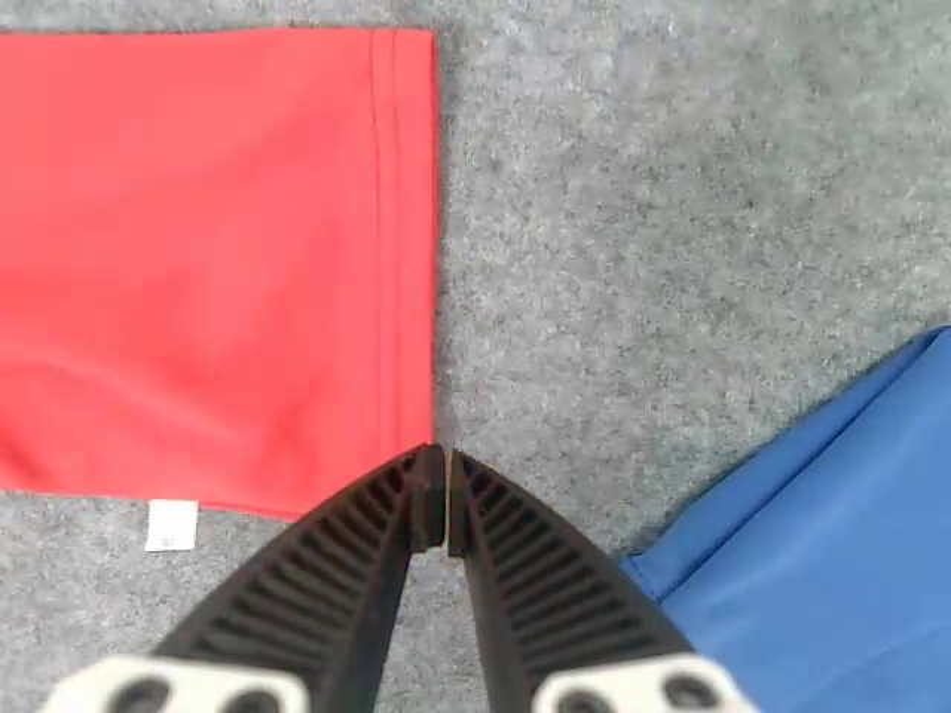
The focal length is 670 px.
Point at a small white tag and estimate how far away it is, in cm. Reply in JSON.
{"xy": [171, 525], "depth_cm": 23.1}
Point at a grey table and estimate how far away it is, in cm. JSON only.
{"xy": [667, 222], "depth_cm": 23.2}
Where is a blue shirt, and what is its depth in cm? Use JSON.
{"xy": [832, 548], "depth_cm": 23.8}
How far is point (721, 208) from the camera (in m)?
0.23
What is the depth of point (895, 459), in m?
0.24
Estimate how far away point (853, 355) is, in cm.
24.9
